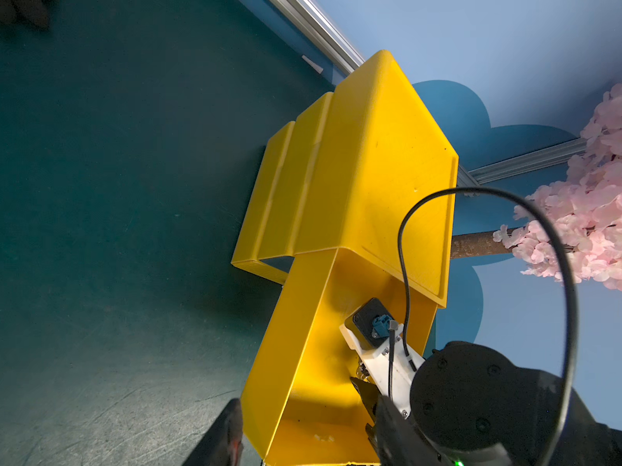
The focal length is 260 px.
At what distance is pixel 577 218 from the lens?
1.447 feet

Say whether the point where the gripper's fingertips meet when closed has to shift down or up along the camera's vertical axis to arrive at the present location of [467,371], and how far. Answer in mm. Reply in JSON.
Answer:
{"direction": "down", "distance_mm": 21}

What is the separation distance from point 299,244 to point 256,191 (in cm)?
17.3

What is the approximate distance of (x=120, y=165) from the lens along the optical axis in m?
0.30

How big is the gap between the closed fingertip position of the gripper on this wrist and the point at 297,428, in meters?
0.20

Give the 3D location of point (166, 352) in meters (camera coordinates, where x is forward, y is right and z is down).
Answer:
(0.305, -0.173, 0.135)

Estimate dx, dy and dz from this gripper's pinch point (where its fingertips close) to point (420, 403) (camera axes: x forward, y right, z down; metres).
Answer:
(0.060, 0.066, 0.041)

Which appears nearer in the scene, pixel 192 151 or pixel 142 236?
pixel 142 236

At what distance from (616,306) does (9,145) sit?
1000 millimetres

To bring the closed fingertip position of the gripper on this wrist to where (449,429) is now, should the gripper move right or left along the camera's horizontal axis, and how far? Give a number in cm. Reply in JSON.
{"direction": "right", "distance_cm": 7.5}

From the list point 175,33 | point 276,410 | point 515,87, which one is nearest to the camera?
point 276,410

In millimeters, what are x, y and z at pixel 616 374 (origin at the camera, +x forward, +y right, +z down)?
(526, 638, 274)

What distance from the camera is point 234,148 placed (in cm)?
39.0

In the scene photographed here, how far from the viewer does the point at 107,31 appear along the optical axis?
30.7 cm

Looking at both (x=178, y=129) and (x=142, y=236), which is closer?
(x=142, y=236)

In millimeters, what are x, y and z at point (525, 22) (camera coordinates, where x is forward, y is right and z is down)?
(429, 336, -309)

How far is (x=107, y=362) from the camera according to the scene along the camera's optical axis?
27.0cm

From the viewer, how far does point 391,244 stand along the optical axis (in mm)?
241

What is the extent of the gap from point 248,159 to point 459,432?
380 millimetres

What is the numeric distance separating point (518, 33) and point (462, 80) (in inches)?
3.87

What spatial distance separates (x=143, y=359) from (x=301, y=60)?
1.650ft

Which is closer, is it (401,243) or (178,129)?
(401,243)

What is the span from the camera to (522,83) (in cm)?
52.2

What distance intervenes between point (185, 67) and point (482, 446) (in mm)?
458

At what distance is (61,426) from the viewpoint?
242 mm

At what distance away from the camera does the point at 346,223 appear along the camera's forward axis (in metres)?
0.21

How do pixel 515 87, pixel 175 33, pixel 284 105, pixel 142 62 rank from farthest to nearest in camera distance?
1. pixel 515 87
2. pixel 284 105
3. pixel 175 33
4. pixel 142 62
